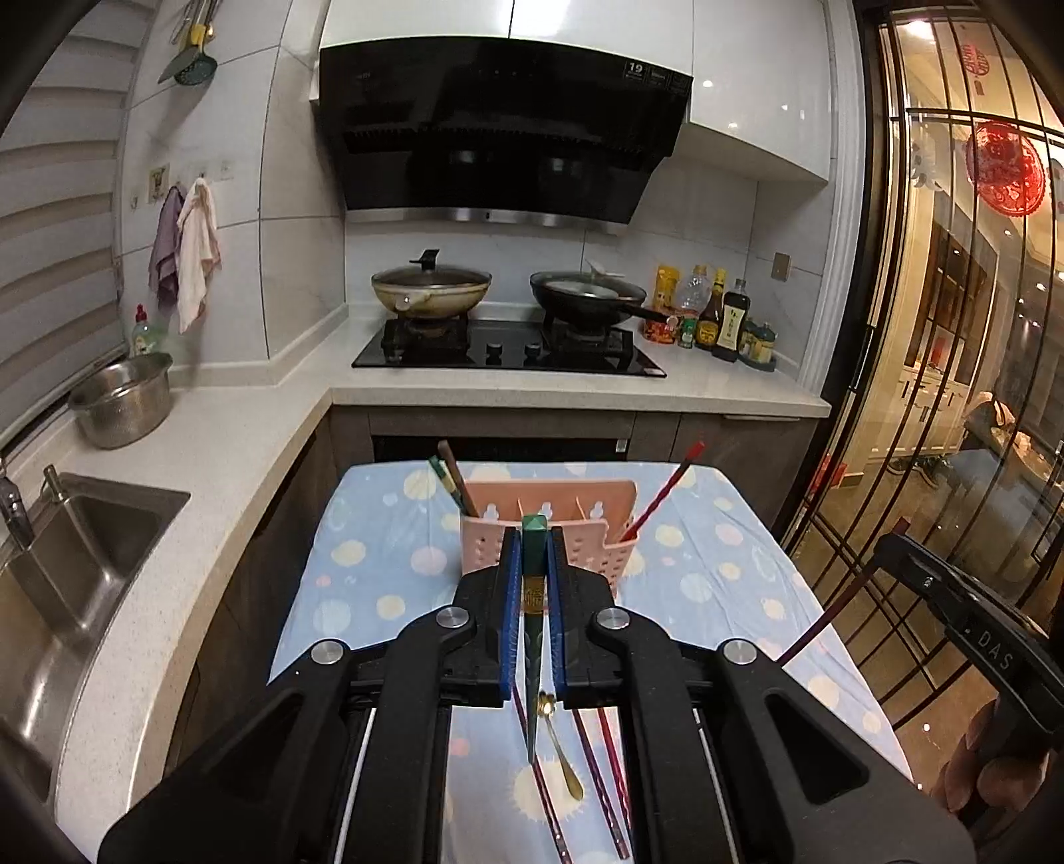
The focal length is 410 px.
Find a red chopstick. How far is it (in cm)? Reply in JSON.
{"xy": [692, 457], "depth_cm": 39.7}
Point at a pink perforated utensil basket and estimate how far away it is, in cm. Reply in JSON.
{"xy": [589, 544], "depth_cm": 39.1}
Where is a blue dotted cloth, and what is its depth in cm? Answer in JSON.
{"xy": [707, 571], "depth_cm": 50.8}
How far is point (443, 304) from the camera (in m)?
0.935
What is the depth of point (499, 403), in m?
0.839
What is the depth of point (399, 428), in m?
0.849
